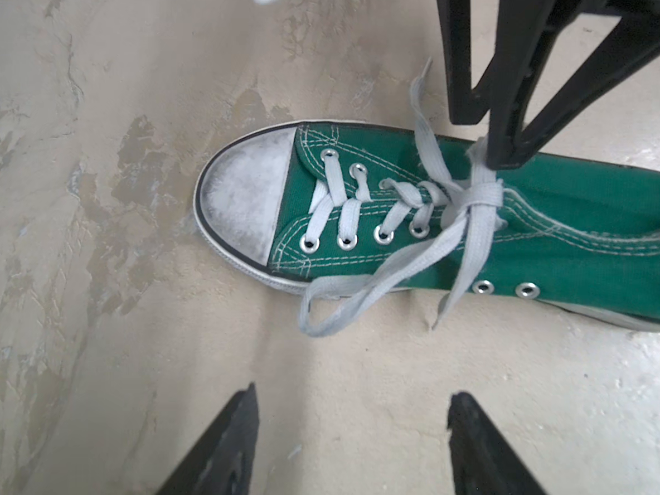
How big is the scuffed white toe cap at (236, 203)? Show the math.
Real span ≈ 5.8 cm
Endpoints: (227, 248), (251, 135)
Span in pixels = √((251 − 227)² + (248 − 135)²) = 116 px
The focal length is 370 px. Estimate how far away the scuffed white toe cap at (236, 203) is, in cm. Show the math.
Depth = focal length × real span / span in pixels = 370 × 5.8 / 116 = 18.5 cm
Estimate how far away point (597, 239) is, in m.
0.151
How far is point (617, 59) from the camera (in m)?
0.121
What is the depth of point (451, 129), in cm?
22.0
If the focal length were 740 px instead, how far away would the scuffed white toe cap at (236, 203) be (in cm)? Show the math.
Depth = focal length × real span / span in pixels = 740 × 5.8 / 116 = 37.0 cm
